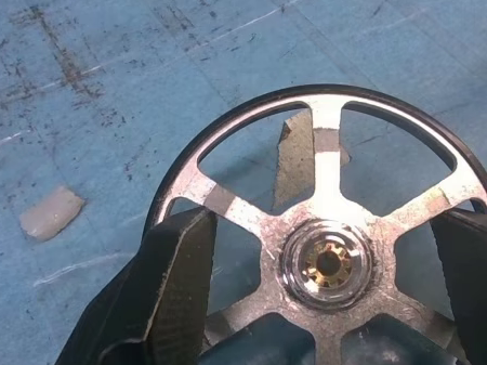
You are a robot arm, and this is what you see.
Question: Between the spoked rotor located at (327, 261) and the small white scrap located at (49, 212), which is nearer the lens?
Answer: The spoked rotor

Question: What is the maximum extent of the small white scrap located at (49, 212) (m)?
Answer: 0.018 m

